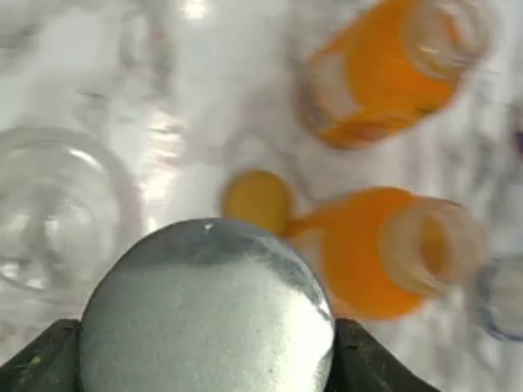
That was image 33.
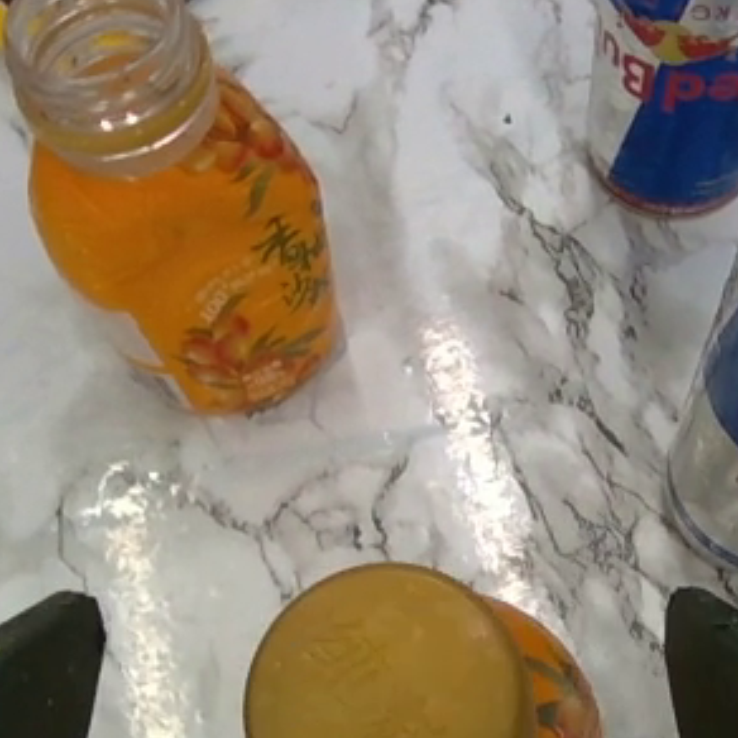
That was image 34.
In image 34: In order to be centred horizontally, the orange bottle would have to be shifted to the right.
